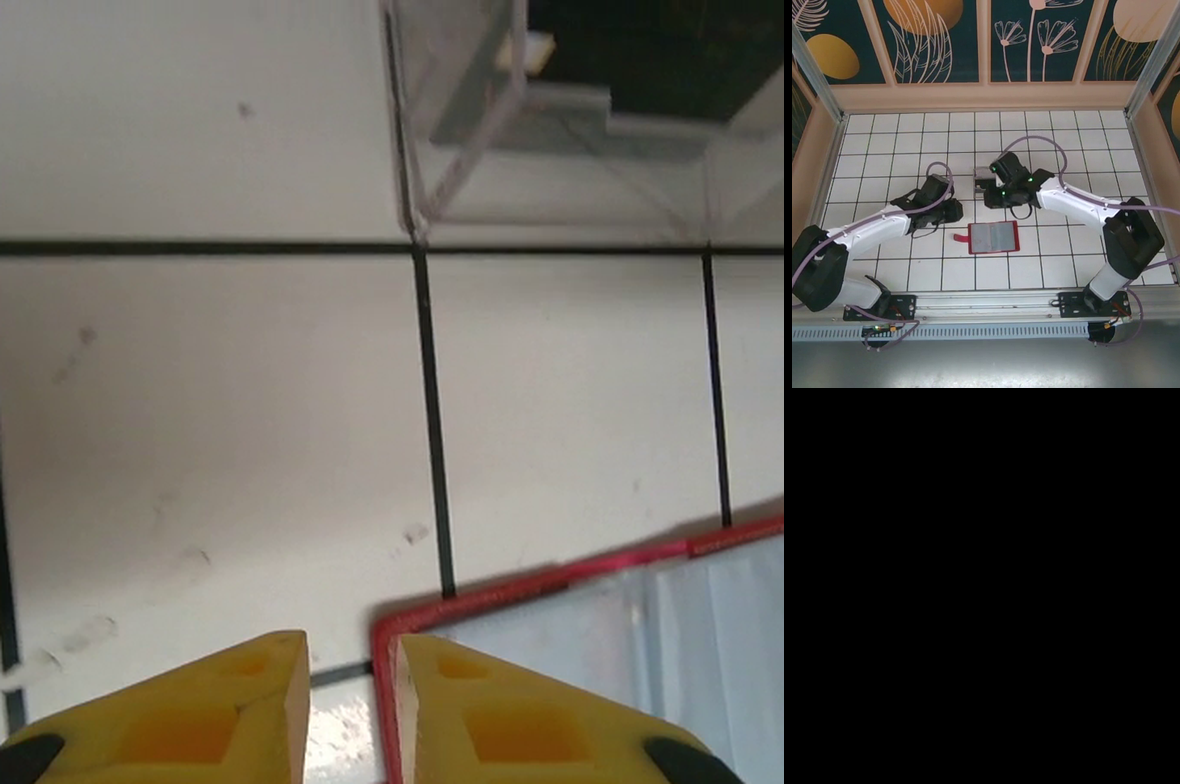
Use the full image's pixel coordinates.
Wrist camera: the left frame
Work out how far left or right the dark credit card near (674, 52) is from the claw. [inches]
Right by 3.0 in.
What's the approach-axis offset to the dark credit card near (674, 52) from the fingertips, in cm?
11.0 cm.
